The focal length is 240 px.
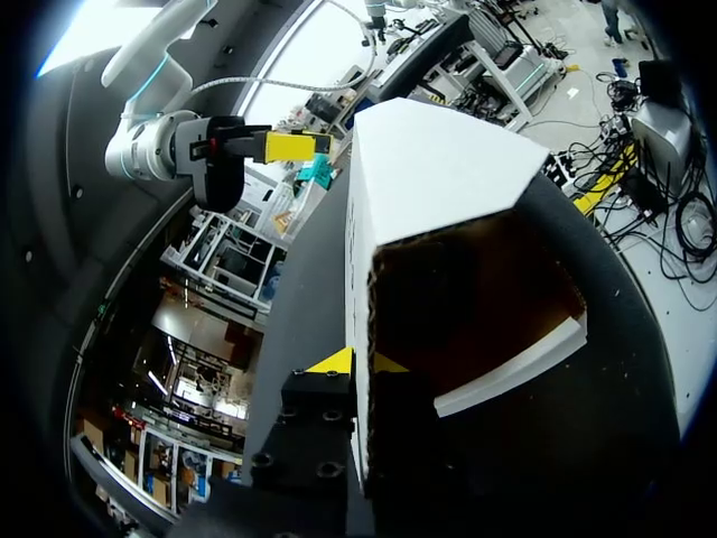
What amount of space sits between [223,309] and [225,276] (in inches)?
18.68

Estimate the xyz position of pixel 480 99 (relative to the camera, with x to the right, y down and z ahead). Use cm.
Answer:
(92.0, -126.7, 132.4)

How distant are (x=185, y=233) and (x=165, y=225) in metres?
0.58

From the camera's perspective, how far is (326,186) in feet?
5.37

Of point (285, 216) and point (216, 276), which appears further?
point (216, 276)

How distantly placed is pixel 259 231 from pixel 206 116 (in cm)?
386.0

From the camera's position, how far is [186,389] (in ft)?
13.66

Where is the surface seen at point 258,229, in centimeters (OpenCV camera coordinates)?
(-93.0, -31.4, 199.9)

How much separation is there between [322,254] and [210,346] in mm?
5419

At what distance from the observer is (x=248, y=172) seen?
14.183 feet

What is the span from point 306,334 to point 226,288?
2924 millimetres

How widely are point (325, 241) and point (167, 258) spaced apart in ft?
10.32

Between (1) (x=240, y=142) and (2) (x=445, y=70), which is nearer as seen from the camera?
(1) (x=240, y=142)

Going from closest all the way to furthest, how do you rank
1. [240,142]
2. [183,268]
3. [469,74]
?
[240,142] < [469,74] < [183,268]

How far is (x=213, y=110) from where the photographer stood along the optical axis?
11.087 ft

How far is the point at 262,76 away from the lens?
3223 millimetres

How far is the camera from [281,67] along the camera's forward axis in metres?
3.28

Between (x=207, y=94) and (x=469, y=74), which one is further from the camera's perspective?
(x=207, y=94)

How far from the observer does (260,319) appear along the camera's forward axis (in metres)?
3.19

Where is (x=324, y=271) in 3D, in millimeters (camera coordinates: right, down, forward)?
(-59, 13, 386)

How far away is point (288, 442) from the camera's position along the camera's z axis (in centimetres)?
5.2

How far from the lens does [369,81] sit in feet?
10.69

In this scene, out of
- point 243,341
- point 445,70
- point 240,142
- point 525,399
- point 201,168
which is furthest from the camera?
point 243,341
